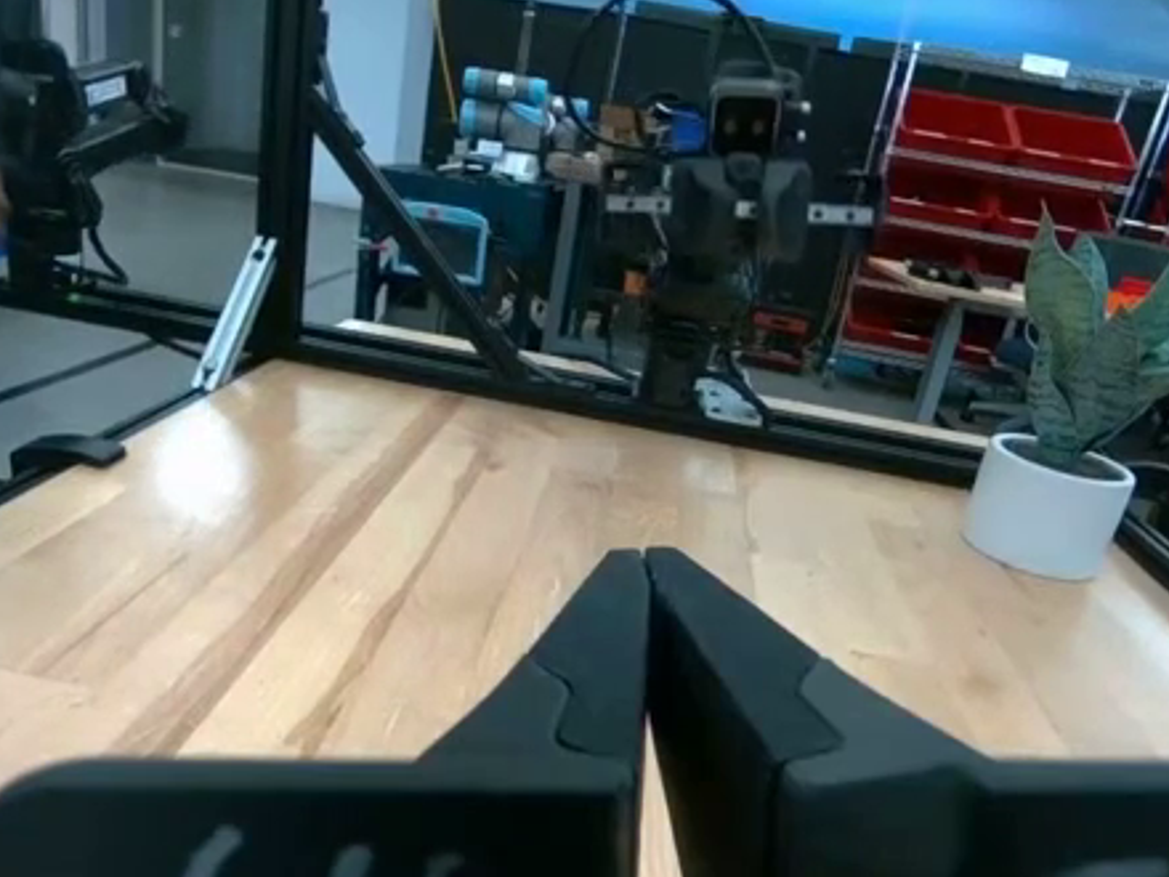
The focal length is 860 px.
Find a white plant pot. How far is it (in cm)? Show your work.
Pixel: (1042, 514)
Opposite edges: (1025, 570), (1058, 472)
Size in the image = √((1058 - 1025)² + (570 - 472)²) = 103 px
Actual size ≈ 7.1 cm
Distance = focal length × actual size / size in the image = 860 × 7.1 / 103 = 59.3 cm
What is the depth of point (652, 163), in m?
0.57
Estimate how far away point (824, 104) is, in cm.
392.2
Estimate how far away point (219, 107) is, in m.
5.27
